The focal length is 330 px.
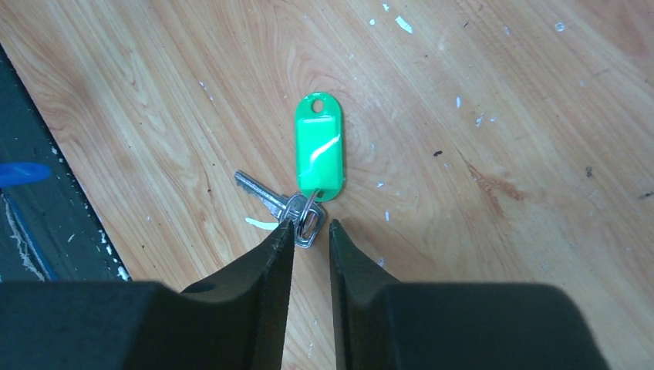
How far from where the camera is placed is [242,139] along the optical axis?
0.547ft

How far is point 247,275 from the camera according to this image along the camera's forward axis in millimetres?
84

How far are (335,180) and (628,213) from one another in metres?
0.106

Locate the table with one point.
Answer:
[501,116]

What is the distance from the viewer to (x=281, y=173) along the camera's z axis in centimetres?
16.1

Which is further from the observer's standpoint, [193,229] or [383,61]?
[193,229]

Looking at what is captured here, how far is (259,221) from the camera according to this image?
0.168 meters

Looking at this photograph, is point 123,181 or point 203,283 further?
point 123,181

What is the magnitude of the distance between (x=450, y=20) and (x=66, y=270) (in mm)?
280

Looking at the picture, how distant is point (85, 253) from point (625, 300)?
0.941 ft

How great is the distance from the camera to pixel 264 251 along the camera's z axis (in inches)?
4.06

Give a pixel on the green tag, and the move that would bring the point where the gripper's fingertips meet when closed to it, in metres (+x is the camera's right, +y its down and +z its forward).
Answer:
(318,146), offset (0.004, -0.036, -0.003)

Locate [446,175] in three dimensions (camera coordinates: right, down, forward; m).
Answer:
(0.049, -0.003, 0.134)

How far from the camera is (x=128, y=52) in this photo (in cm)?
18.9

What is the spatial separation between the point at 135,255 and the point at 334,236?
0.488ft

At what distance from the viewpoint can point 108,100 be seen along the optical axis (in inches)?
7.80

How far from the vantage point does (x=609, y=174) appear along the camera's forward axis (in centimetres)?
11.5

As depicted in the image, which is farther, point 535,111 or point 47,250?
point 47,250

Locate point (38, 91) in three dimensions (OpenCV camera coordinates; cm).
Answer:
(-19.2, -6.2, 22.1)
